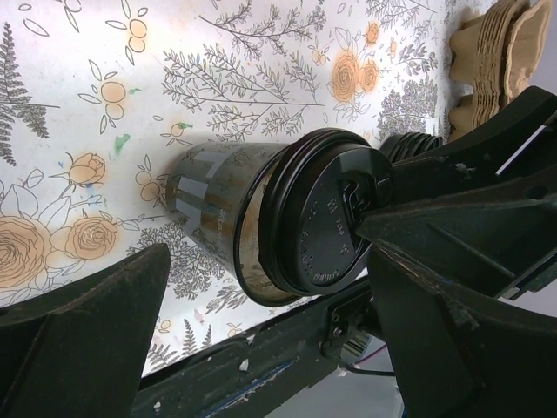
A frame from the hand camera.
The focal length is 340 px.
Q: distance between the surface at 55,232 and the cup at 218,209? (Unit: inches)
4
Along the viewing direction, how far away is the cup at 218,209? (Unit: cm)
16
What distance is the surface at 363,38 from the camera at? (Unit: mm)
319
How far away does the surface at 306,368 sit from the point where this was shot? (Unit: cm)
42
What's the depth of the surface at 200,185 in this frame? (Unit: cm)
18
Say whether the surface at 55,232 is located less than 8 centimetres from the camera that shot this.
No
